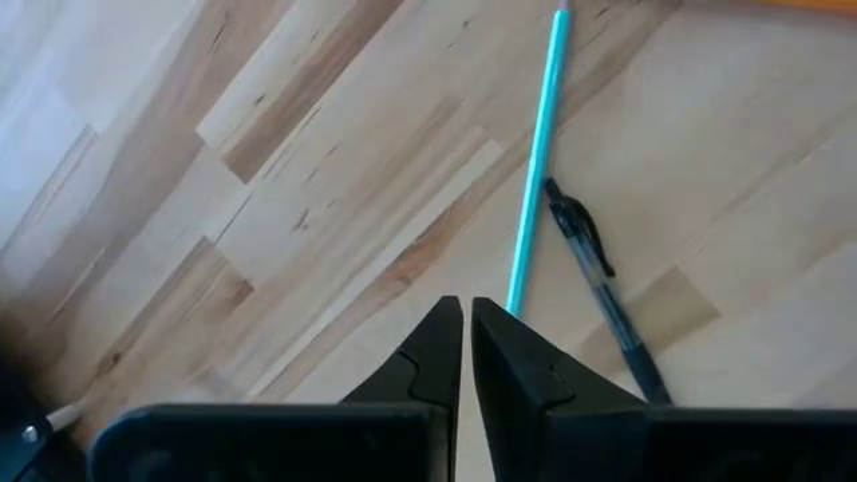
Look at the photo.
Question: Is it more than 5 cm in a straight line from the gripper's fingertips to the teal pencil seen at (x=537, y=159)? (yes/no)
Answer: yes

Question: Which way do you shift the gripper sideways to narrow the gap between it and the black pen seen at (x=605, y=291)?
Answer: right

Question: Toward the teal pencil seen at (x=537, y=159), does the black pen seen at (x=605, y=291) need to move up or down in the image?
Answer: up

